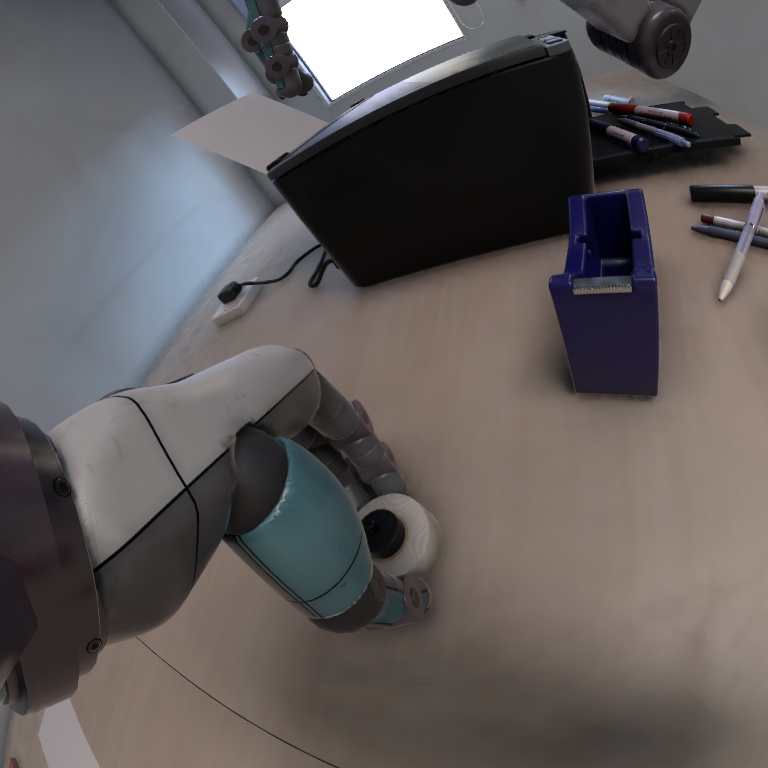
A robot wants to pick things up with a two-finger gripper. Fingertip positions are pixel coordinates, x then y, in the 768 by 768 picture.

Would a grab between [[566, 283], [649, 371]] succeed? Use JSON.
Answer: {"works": true}

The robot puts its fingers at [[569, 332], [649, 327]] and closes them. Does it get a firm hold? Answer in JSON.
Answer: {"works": false, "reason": "too_narrow"}

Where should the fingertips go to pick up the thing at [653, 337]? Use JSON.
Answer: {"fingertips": [[528, 333], [693, 327]]}

